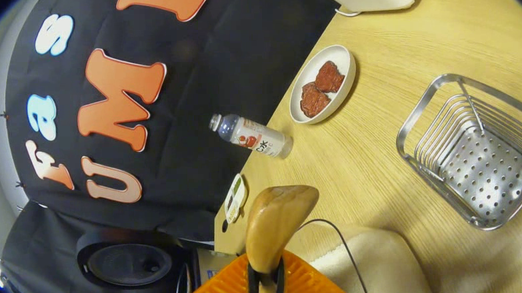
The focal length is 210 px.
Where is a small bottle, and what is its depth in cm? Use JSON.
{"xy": [245, 133], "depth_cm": 45.8}
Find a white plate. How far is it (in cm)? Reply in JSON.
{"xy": [334, 53], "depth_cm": 41.2}
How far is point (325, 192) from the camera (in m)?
0.346
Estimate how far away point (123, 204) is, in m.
0.972
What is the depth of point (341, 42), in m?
0.434
